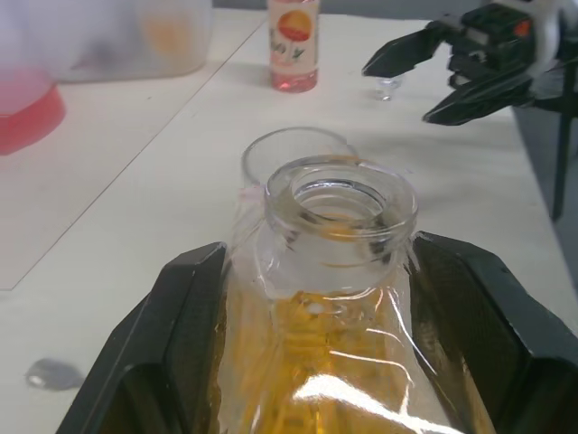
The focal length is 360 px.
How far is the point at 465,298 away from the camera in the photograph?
68 millimetres

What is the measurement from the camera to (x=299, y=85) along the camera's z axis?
0.443 meters

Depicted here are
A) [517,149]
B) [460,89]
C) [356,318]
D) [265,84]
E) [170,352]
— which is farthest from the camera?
[265,84]

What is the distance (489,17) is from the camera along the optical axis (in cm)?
24.2

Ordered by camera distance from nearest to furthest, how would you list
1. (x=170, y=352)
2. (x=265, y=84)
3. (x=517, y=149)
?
(x=170, y=352) → (x=517, y=149) → (x=265, y=84)

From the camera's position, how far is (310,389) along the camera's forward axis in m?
0.075

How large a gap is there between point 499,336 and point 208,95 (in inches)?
17.76

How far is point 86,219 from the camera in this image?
304mm

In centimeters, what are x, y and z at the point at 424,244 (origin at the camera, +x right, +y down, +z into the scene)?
(3.1, 0.5, 8.3)

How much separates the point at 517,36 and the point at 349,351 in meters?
0.249

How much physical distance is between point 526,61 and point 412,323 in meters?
0.232

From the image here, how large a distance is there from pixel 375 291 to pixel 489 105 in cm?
20.9

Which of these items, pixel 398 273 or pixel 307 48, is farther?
pixel 307 48

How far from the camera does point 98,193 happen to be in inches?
12.84

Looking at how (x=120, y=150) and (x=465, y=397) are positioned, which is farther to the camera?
(x=120, y=150)

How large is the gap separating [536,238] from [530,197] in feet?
0.163

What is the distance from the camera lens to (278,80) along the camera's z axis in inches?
17.49

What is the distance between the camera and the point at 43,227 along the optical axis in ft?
0.984

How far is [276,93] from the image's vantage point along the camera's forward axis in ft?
1.473

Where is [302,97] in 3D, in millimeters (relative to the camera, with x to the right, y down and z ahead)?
(16, -153, 442)

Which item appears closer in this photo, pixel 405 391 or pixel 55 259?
pixel 405 391

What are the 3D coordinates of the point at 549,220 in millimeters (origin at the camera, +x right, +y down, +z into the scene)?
(213, -1, 292)

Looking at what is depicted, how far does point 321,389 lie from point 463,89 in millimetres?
216
